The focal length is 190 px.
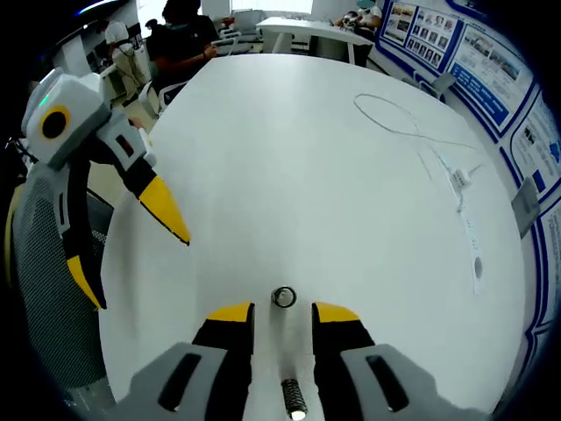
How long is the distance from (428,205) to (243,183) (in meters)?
0.265

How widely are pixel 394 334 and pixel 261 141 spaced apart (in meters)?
0.290

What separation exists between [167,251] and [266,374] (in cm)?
15.9

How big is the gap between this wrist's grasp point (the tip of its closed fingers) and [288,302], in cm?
3.6

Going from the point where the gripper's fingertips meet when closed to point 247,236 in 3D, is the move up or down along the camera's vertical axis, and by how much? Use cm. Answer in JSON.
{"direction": "up", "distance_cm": 4.3}

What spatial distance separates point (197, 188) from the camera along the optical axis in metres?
0.201

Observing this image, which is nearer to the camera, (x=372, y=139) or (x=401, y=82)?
(x=372, y=139)

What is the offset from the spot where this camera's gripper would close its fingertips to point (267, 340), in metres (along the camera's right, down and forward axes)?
(-0.019, 0.050, 0.016)

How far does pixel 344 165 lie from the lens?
0.230 m

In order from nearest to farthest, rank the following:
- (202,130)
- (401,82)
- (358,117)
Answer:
(202,130) → (358,117) → (401,82)

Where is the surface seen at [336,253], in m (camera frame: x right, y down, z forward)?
(0.053, 0.037, 0.180)

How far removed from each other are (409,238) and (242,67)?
0.533 meters

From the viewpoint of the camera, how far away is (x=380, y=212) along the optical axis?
0.670ft

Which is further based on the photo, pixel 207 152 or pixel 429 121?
pixel 429 121

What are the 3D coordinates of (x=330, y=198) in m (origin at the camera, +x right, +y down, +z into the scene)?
(0.054, -0.021, 0.207)

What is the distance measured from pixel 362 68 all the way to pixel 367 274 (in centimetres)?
65.5

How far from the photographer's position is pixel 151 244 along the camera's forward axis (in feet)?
0.551

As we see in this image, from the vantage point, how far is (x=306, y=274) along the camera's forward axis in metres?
0.170

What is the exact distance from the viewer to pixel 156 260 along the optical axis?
162mm

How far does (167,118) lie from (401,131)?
0.455 meters

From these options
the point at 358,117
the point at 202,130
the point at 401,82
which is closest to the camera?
the point at 202,130

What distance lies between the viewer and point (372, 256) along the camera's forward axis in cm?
18.1

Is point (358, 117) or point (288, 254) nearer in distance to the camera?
point (288, 254)

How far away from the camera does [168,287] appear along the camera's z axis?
15.2 centimetres

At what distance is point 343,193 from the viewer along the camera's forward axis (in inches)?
8.30

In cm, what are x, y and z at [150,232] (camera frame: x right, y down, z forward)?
(-15.4, 1.8, 17.3)

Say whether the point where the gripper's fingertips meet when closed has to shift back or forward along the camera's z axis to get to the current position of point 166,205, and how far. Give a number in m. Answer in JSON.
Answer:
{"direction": "back", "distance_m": 0.028}
